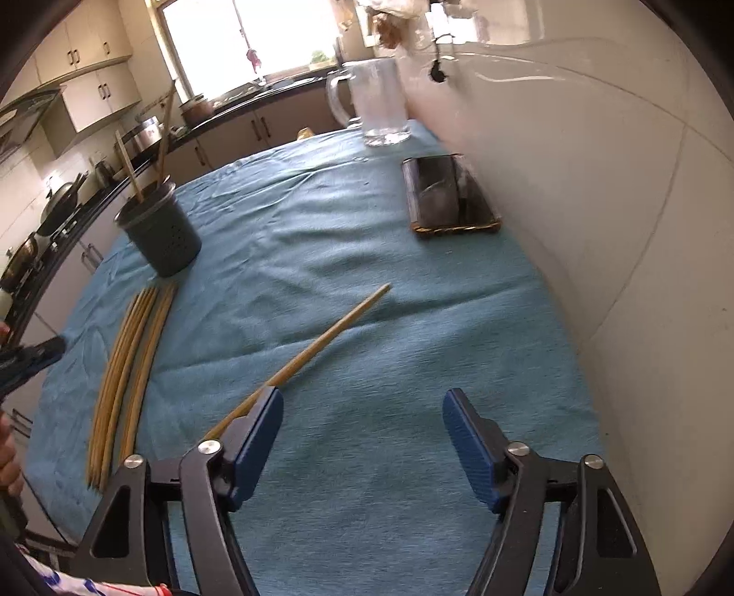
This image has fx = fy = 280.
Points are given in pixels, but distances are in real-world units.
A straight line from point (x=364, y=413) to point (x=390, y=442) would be 2 centimetres long.
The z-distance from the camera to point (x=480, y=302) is 18 centimetres.
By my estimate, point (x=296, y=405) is 16 centimetres from the camera.
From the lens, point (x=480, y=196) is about 24 centimetres away.
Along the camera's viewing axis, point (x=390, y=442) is 14 centimetres out.
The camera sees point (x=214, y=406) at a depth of 17 centimetres.
